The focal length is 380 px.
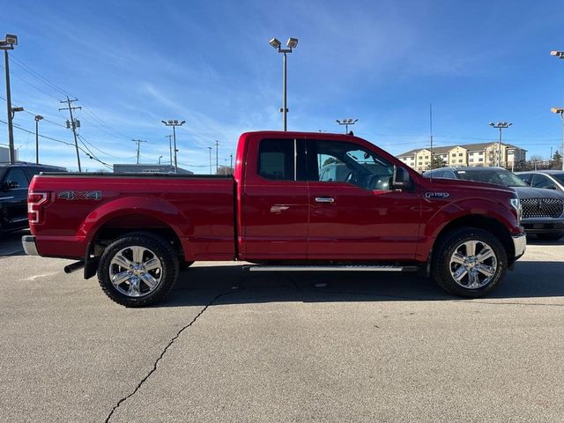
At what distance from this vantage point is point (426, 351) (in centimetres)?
338

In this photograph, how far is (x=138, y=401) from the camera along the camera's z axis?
264cm

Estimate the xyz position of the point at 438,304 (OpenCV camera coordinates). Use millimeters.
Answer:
(1883, 1119, 4633)

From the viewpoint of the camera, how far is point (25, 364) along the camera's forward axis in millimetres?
3160

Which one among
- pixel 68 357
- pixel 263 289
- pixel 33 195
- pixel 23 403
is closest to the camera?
pixel 23 403

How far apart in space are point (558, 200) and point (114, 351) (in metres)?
9.57

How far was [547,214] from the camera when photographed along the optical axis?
8.85 m

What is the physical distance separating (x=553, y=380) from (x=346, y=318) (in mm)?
1856

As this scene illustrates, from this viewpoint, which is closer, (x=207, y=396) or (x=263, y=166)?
(x=207, y=396)

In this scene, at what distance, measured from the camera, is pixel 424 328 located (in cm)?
389

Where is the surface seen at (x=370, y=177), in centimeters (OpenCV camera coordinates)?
(110, -42, 479)

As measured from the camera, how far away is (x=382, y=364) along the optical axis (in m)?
3.15

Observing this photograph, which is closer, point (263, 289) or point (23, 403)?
point (23, 403)

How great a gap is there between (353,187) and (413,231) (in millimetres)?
920

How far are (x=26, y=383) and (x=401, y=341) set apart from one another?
3097mm

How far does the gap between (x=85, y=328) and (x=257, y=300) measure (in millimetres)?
1928

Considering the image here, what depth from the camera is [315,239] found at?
15.3 feet

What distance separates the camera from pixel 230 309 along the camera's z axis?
4.48 metres

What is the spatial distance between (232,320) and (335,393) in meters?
1.69

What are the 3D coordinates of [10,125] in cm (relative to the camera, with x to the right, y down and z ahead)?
(-1559, -493, 2206)

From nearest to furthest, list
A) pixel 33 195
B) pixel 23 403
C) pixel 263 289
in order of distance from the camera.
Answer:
pixel 23 403
pixel 33 195
pixel 263 289

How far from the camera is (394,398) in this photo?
2.66 m
